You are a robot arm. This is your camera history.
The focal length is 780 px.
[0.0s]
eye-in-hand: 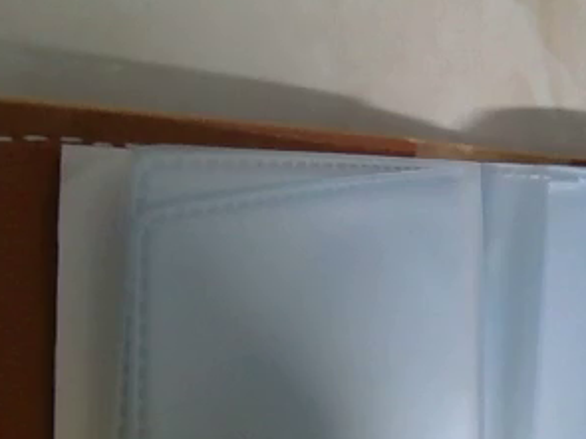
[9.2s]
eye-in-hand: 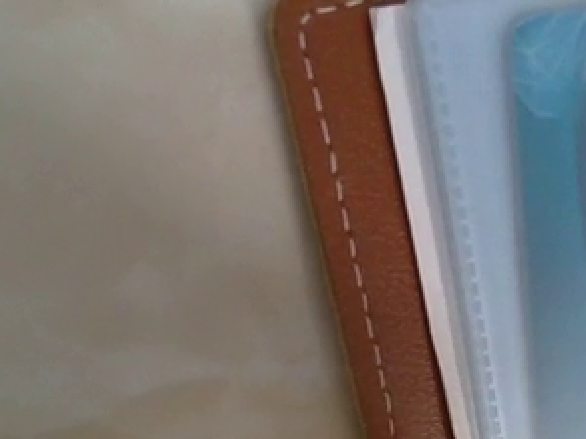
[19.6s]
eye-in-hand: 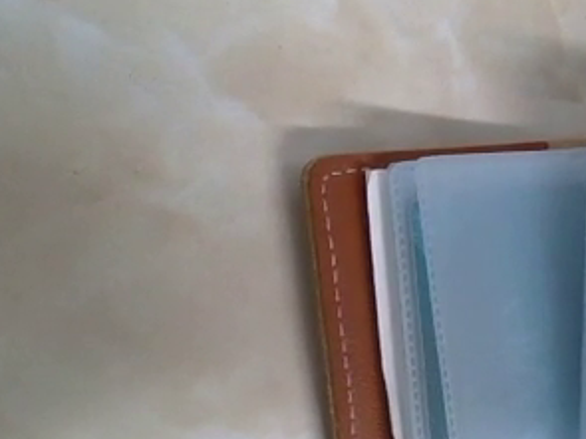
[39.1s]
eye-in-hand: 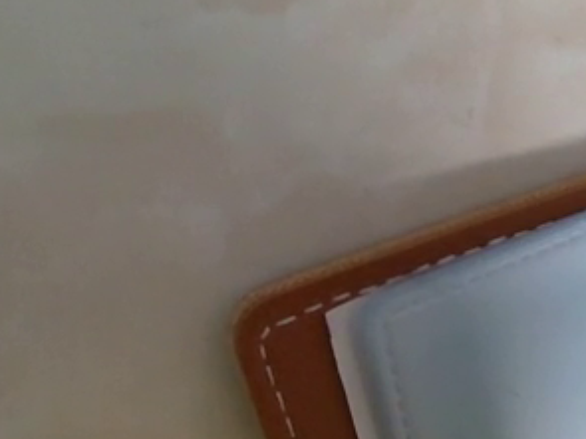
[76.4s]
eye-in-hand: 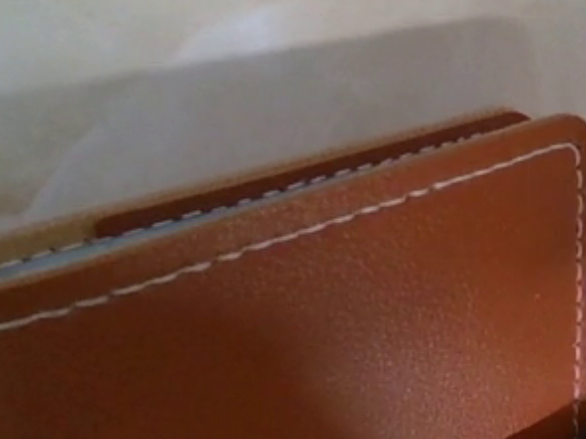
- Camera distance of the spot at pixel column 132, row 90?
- 3.2 in
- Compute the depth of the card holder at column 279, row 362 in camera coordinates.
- 2.9 in
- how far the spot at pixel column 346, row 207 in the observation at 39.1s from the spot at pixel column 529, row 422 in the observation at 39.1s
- 1.3 in
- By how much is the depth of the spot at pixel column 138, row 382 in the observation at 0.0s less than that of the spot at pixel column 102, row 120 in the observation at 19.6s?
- 1.9 in
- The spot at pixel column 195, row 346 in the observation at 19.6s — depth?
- 5.0 in
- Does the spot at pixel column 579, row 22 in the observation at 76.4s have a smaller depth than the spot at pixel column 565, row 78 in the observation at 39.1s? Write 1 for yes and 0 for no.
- 0
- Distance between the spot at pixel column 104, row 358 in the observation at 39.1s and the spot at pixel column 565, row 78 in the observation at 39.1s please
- 2.2 in
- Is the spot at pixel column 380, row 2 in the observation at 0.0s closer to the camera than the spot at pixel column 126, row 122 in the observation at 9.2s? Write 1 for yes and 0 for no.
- 0
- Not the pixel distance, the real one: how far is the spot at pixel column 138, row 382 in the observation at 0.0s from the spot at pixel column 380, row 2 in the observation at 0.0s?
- 2.4 in
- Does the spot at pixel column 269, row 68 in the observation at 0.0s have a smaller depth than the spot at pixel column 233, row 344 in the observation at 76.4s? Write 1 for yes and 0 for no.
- 0
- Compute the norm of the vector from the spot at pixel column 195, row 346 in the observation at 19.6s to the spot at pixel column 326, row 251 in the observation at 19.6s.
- 1.1 in
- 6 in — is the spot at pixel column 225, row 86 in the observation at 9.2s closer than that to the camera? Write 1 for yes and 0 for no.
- 1
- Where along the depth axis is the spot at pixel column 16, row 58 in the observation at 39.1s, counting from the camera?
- 2.8 in
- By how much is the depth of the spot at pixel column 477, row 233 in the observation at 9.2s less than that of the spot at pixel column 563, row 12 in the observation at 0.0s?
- 2.2 in
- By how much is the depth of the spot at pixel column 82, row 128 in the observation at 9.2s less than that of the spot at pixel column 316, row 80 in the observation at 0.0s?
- 1.0 in
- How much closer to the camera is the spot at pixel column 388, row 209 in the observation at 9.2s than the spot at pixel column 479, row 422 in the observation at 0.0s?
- 1.2 in
